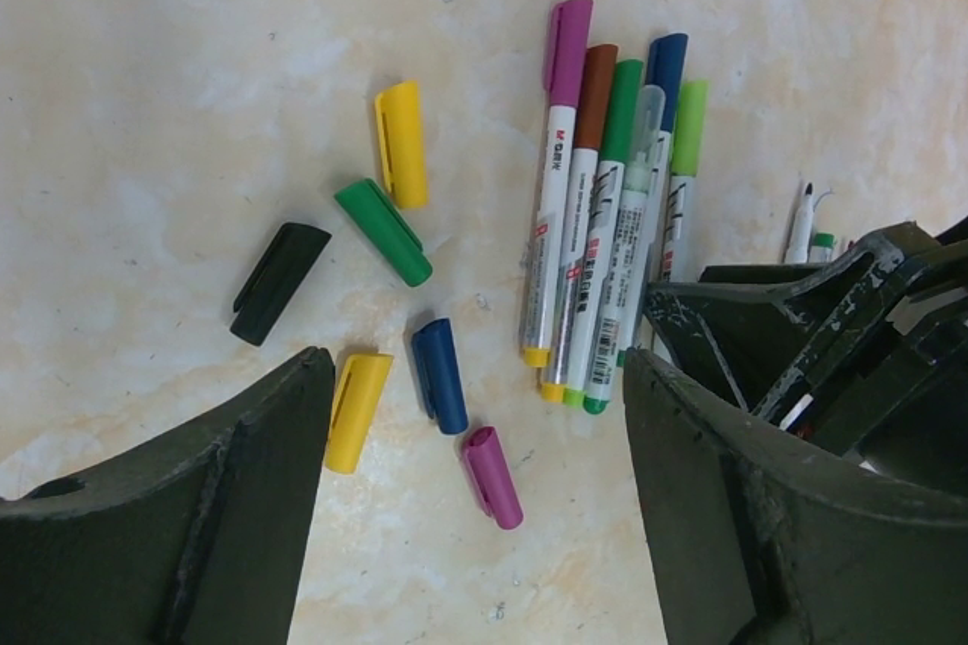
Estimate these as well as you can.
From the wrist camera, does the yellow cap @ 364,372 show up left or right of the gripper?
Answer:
Left
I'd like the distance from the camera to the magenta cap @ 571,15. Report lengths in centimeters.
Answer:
24.6 centimetres
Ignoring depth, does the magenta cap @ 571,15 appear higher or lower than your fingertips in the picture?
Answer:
Higher
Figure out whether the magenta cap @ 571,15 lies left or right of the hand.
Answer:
Right
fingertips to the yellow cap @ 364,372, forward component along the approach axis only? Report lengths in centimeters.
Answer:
3.6 centimetres
